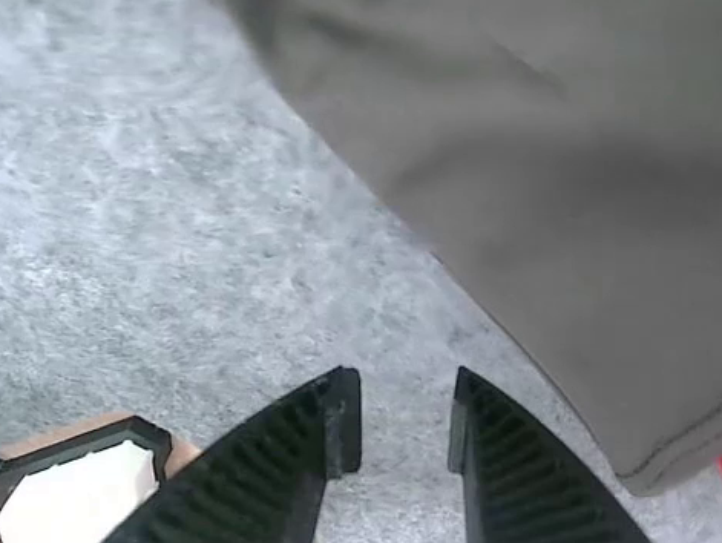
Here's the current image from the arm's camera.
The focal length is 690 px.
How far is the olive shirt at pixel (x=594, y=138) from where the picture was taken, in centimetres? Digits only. 16.7
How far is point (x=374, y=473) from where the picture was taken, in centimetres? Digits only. 23.2
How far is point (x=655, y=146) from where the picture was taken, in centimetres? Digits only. 16.6
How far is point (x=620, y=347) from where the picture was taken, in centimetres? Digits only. 19.6
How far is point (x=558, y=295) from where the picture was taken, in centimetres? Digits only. 19.0
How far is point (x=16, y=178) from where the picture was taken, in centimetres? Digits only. 19.4
